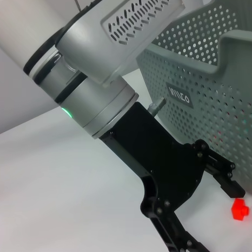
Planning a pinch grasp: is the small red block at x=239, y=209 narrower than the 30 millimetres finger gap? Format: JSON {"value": true}
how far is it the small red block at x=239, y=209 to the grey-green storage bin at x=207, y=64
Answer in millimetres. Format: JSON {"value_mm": 149}
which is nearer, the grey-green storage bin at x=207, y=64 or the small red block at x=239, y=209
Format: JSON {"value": "grey-green storage bin"}
